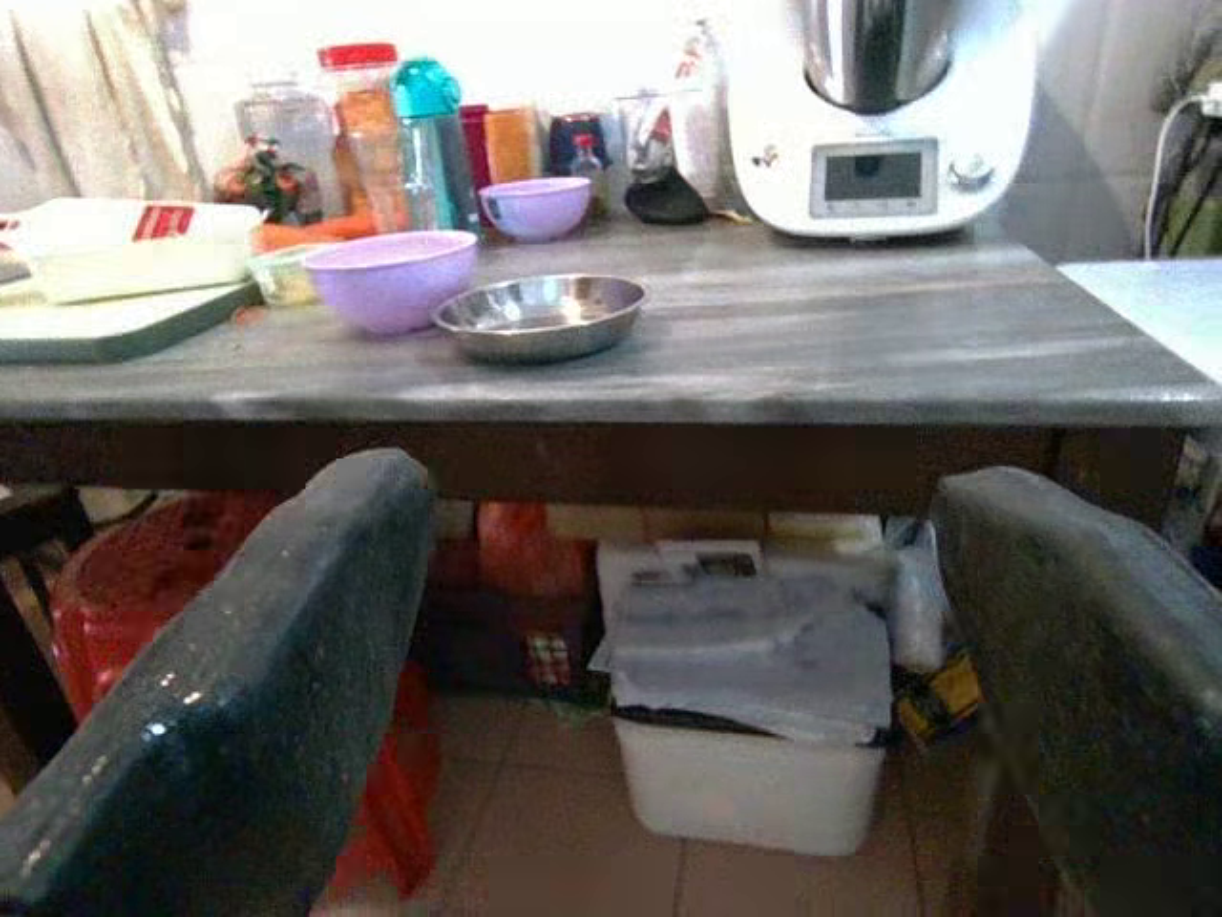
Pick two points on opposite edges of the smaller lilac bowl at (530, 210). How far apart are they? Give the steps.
Actual size ≈ 13.1 cm
Opposite edges: (481, 213), (589, 207)
Apparent size = √((589 − 481)² + (213 − 207)²) = 108 px
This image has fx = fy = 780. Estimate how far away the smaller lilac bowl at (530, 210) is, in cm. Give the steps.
Depth = focal length × actual size / apparent size = 780 × 13.1 / 108 = 94.6 cm
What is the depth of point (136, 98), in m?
1.136
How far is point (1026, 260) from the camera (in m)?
0.665
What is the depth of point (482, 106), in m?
0.996
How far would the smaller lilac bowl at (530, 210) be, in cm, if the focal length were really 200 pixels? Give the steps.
Depth = focal length × actual size / apparent size = 200 × 13.1 / 108 = 24.3 cm
